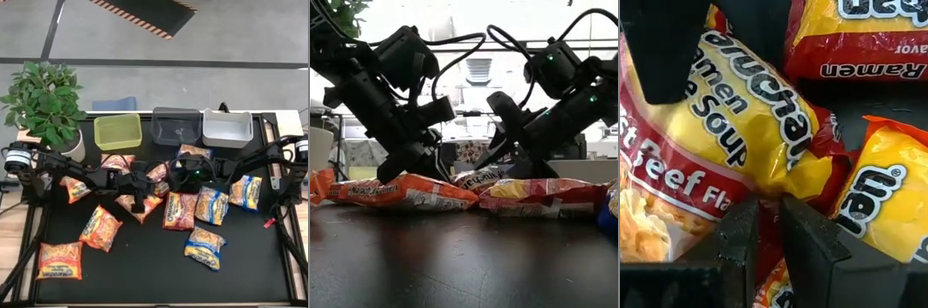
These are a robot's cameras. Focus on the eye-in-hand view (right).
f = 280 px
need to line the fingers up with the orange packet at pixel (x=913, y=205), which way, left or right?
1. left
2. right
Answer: 2
